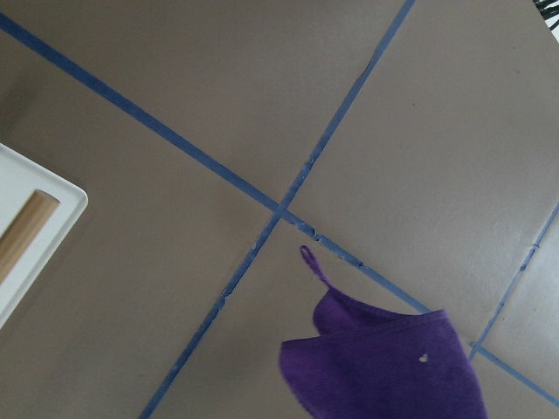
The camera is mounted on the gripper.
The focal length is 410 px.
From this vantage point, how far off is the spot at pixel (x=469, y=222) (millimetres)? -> approx. 541mm
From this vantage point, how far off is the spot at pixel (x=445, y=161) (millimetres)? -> approx. 502mm
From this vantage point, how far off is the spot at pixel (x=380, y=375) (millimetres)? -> approx. 380mm
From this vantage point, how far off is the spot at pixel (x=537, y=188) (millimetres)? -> approx. 589mm
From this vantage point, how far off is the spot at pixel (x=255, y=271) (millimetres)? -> approx. 418mm
